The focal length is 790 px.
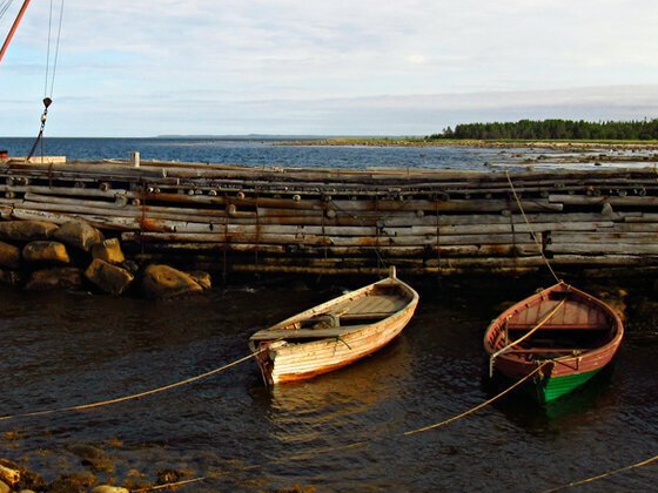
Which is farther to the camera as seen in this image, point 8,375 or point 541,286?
point 541,286

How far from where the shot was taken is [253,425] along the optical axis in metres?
13.7

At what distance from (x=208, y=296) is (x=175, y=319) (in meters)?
2.61

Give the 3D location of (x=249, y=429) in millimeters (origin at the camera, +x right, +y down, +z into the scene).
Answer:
(-1385, 3127, 13561)

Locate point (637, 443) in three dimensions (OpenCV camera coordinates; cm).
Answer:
(492, 321, 1413)

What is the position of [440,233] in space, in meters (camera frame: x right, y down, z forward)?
(3.18, -0.41, 24.46)

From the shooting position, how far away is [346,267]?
24639 millimetres

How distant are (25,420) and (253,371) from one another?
508 centimetres

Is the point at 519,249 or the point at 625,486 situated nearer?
the point at 625,486

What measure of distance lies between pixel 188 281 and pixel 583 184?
39.0 feet

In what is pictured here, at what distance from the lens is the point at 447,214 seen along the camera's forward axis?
80.6 feet

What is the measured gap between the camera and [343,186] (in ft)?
82.1

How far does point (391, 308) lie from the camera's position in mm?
19614

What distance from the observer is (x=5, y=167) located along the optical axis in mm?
25683

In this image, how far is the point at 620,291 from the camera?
915 inches

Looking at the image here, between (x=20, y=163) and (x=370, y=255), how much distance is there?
12594mm

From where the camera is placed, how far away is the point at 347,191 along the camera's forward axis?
24.8 metres

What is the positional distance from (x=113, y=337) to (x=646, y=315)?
13.4 meters

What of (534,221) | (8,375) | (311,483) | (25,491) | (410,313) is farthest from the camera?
(534,221)

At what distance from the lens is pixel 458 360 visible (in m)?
18.1

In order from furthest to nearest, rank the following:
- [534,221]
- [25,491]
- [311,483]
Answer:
[534,221]
[311,483]
[25,491]

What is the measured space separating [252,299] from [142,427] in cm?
978

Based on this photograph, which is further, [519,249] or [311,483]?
[519,249]
